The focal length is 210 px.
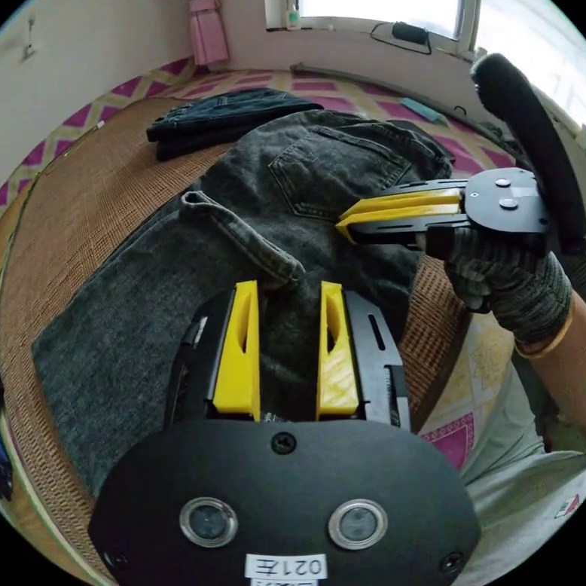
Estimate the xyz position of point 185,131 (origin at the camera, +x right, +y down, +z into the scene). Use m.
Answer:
(-0.216, -0.319, 0.316)

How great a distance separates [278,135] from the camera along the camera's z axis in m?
0.273

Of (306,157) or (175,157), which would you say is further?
(175,157)

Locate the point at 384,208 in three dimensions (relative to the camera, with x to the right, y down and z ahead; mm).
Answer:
(82, -74, 169)

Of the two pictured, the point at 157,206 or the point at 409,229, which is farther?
the point at 157,206

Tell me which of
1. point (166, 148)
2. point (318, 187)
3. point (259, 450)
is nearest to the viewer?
point (259, 450)

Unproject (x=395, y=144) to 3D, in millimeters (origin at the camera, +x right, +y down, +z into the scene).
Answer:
(158, -225, 254)

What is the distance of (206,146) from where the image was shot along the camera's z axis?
1.080ft

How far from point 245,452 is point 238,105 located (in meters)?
0.539

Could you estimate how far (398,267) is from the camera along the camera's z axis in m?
0.200

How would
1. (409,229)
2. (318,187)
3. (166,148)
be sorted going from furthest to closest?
(166,148)
(318,187)
(409,229)

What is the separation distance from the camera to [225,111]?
323mm

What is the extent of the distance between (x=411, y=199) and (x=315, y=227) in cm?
10.1

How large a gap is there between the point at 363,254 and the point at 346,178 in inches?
4.07

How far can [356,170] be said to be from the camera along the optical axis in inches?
9.33

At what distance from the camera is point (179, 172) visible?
30.4 centimetres

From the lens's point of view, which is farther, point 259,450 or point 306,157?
point 306,157

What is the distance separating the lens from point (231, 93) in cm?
39.6

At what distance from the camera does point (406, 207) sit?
15.6 cm

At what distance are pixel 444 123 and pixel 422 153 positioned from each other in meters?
0.497

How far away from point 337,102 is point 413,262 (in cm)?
60.9

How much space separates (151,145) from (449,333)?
0.708 metres

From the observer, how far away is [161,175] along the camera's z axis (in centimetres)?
31.0
